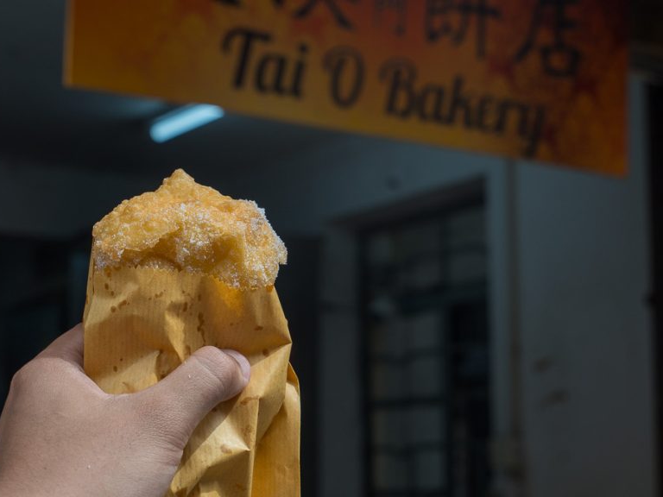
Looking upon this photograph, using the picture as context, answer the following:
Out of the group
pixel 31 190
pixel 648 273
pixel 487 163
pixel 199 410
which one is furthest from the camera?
pixel 31 190

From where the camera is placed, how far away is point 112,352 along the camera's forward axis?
3.04 feet

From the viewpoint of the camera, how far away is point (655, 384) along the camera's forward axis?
542 centimetres

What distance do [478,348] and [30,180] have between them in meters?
3.85

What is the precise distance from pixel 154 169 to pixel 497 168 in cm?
323

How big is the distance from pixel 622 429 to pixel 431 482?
1.75m

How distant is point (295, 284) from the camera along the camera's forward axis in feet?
25.7

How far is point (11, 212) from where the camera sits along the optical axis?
28.3ft

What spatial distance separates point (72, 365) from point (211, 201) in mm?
186

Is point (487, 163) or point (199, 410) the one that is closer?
point (199, 410)

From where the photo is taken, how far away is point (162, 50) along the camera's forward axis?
3151 millimetres

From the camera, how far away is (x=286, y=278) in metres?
7.80

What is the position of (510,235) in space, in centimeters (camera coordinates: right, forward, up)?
(100, 636, 8)

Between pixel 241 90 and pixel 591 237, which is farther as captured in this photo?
pixel 591 237

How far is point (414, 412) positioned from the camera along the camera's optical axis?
7.37 metres

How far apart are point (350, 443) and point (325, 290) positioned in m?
1.08

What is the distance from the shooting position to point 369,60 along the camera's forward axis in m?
3.49

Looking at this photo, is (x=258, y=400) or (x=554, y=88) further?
(x=554, y=88)

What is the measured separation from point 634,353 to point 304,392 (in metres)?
2.63

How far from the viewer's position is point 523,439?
612 centimetres

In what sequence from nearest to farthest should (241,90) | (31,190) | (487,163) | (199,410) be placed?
1. (199,410)
2. (241,90)
3. (487,163)
4. (31,190)

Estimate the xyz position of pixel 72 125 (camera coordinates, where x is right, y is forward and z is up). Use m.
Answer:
(-1.76, 7.67, 0.84)

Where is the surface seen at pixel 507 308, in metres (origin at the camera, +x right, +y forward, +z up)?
(0.98, 6.34, -0.34)
